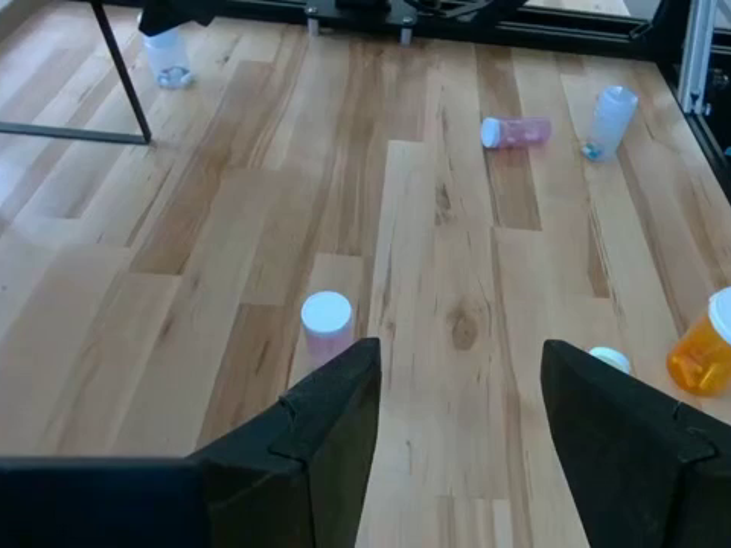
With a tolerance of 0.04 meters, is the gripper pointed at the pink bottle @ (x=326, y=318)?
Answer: Nope.
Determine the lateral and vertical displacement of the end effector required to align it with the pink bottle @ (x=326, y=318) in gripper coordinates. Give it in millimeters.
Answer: left: 62, down: 53
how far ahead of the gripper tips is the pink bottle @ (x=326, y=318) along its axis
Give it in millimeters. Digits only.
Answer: 139
